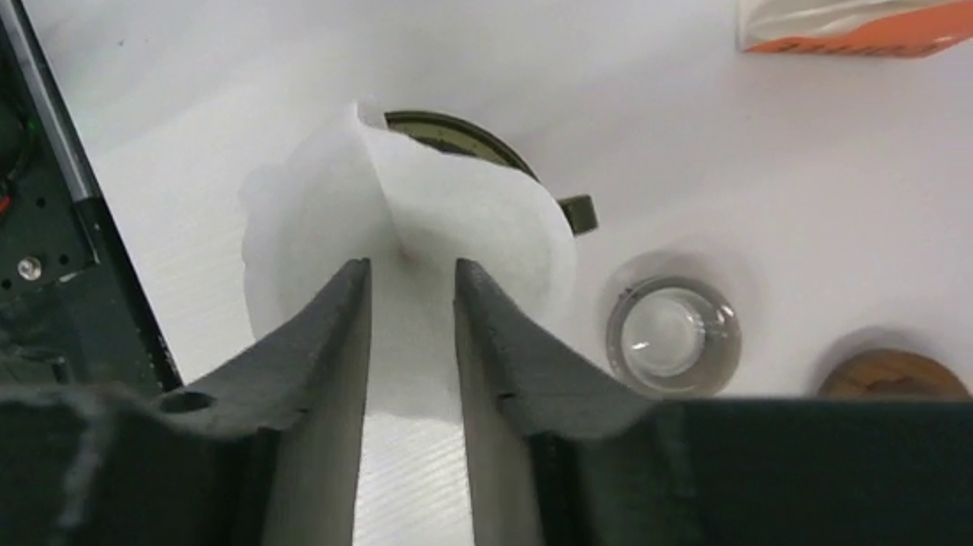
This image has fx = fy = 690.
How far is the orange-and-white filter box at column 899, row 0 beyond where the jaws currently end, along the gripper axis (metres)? 0.233 m
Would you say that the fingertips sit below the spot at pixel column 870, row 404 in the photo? no
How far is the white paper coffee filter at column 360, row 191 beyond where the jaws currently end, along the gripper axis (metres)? 0.081 m
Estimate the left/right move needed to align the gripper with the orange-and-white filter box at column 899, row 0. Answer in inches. 10.4 in to the right
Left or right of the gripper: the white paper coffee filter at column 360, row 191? left
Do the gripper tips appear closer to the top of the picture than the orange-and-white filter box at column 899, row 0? no
